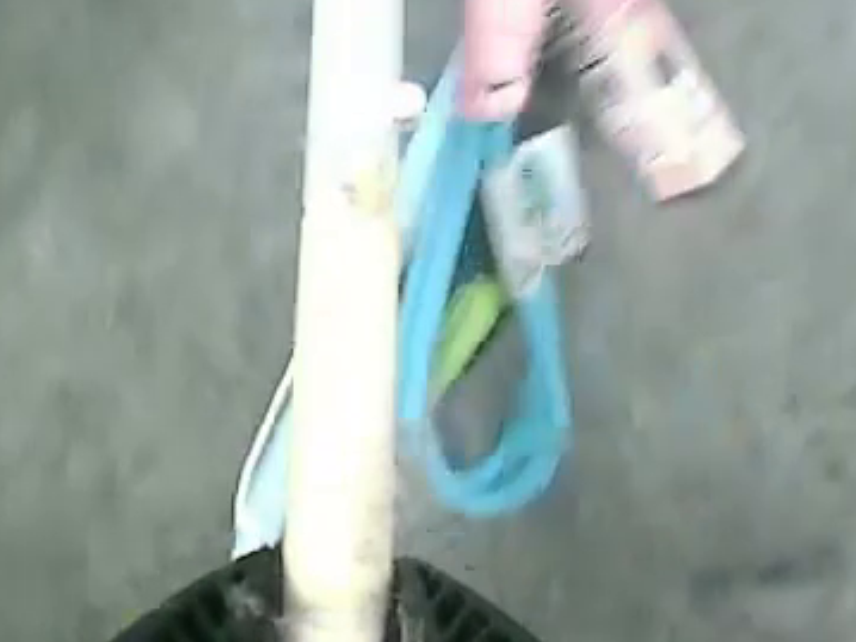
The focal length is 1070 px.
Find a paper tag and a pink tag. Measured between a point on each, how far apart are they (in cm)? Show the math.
Paper tag: at (535, 196), depth ≈ 24.0 cm
Pink tag: at (656, 101), depth ≈ 23.4 cm
Offset across the image ≈ 3.2 cm
Depth offset = 24.0 - 23.4 = 0.6 cm
Straight-line distance = √(offset across the image² + depth offset²) = √(3.2² + 0.6²) = 3.3 cm
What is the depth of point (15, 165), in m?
0.218
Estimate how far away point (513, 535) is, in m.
0.250
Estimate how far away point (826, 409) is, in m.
0.266
